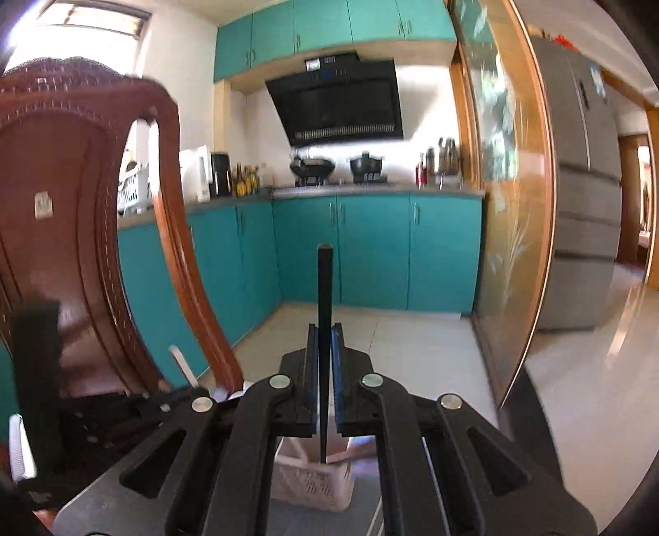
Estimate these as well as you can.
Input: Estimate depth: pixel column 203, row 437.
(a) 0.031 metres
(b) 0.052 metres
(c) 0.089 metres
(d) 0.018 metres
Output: b
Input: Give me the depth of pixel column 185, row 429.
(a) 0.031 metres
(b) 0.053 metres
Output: b
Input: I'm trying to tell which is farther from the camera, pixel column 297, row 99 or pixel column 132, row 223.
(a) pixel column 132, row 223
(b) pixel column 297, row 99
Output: b
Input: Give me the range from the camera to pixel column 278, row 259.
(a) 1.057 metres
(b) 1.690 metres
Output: b
